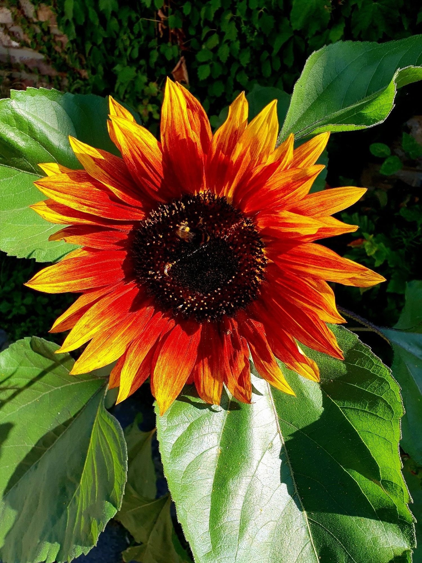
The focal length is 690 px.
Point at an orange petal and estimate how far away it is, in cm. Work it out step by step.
Position in the image: (181, 141)
Opposite edges: (167, 78), (191, 192)
Size in pixels = sqrt((191 - 167)^2 + (192 - 78)^2) = 116 px
Physical size ≈ 4.8 cm
Distance from the camera = focal length * physical size / size in pixels = 690 * 4.8 / 116 = 28.6 cm
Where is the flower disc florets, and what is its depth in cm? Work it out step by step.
Position in the image: (198, 256)
Opposite edges: (136, 227), (258, 286)
Size in pixels = sqrt((258 - 136)^2 + (286 - 227)^2) = 136 px
Physical size ≈ 6.3 cm
Distance from the camera = focal length * physical size / size in pixels = 690 * 6.3 / 136 = 32.0 cm
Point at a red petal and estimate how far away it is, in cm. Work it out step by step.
Position in the image: (174, 363)
Opposite edges: (159, 412), (191, 321)
Size in pixels = sqrt((191 - 159)^2 + (412 - 321)^2) = 96 px
Physical size ≈ 4.4 cm
Distance from the camera = focal length * physical size / size in pixels = 690 * 4.4 / 96 = 31.6 cm
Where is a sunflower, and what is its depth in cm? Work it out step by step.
Position in the image: (195, 251)
Opposite edges: (32, 206), (381, 279)
Size in pixels = sqrt((381 - 32)^2 + (279 - 206)^2) = 357 px
Physical size ≈ 15.8 cm
Distance from the camera = focal length * physical size / size in pixels = 690 * 15.8 / 357 = 30.5 cm
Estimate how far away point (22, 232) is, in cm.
36.3
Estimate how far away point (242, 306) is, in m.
0.333
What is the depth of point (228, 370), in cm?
31.3
